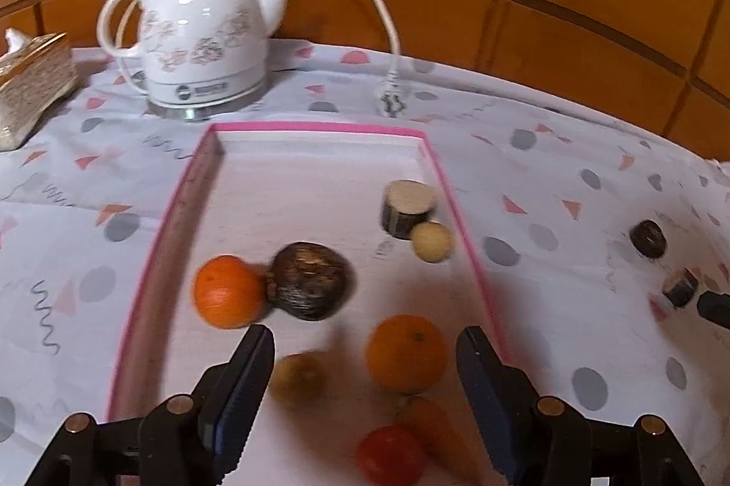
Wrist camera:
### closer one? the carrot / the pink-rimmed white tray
The carrot is closer to the camera.

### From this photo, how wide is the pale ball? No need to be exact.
roughly 3 cm

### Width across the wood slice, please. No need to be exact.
I'd put it at 3 cm.

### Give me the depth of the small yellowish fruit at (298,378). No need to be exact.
16 cm.

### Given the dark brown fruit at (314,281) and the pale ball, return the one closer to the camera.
the dark brown fruit

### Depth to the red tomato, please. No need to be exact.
Looks like 13 cm.

